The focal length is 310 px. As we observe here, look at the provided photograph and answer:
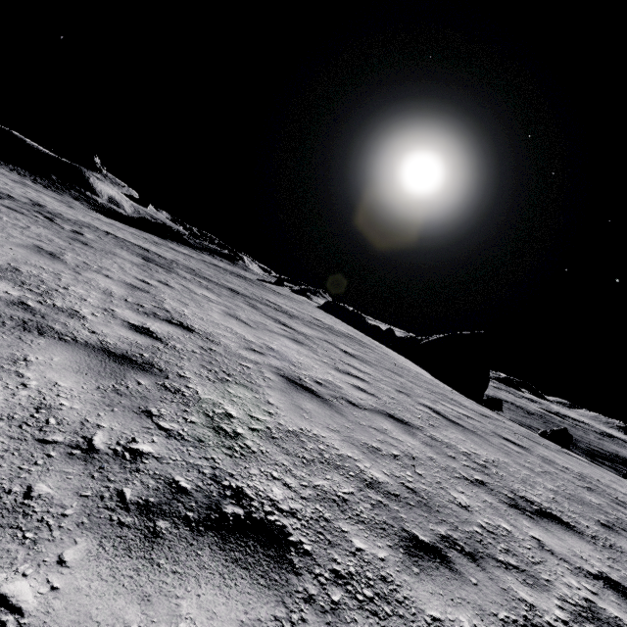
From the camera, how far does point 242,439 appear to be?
264cm

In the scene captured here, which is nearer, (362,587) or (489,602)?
(362,587)

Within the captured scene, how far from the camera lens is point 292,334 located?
9672 mm

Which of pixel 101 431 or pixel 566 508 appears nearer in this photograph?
pixel 101 431

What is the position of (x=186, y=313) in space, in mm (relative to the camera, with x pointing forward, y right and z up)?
(6402, -2591, 10)

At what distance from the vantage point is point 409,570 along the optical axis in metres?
1.98

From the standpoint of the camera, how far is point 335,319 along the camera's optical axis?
28047mm

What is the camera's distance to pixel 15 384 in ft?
6.89

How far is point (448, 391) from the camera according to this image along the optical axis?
1266 cm

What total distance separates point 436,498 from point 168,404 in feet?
8.92

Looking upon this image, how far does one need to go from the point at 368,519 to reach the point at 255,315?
27.5ft

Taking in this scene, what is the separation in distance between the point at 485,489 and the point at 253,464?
317 cm

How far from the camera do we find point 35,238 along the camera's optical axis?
7.18 metres

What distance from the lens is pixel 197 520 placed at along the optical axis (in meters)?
1.67

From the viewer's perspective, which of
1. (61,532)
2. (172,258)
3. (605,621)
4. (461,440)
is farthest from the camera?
(172,258)

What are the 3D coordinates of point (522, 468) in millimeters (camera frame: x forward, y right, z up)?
(5523, 3685, -2736)

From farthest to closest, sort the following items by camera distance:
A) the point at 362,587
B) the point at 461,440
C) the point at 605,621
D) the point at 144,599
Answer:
the point at 461,440 → the point at 605,621 → the point at 362,587 → the point at 144,599

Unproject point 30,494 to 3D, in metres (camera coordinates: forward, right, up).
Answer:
(1.43, -1.29, -0.82)

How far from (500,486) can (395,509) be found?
2516 millimetres

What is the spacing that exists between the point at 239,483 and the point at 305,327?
10771 mm

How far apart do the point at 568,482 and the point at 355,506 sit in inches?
236

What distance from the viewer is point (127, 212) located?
57.1 m

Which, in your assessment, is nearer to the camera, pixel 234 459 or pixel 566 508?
pixel 234 459
